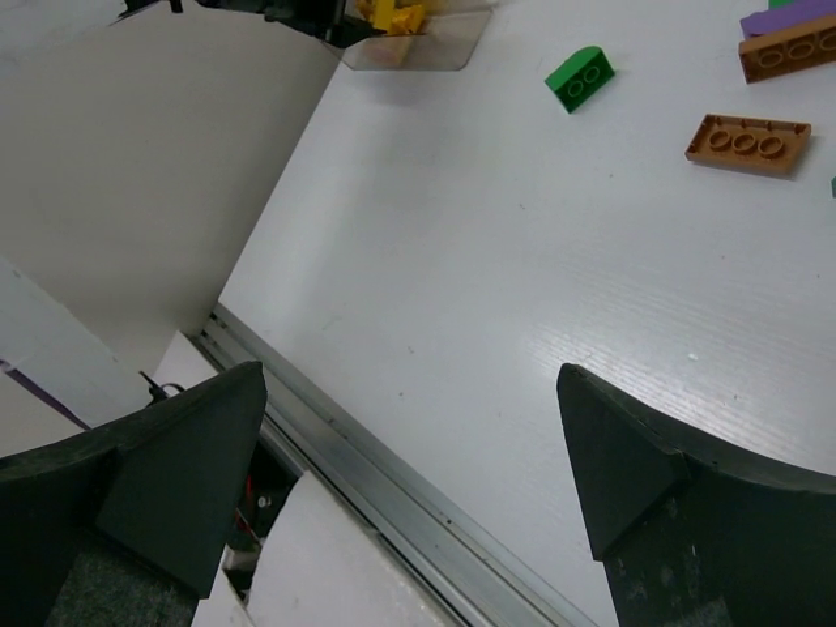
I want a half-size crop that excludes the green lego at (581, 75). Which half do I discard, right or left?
Right.
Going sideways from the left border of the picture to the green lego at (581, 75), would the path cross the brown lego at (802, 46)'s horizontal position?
No.
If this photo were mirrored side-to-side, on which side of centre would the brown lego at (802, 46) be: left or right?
Left.
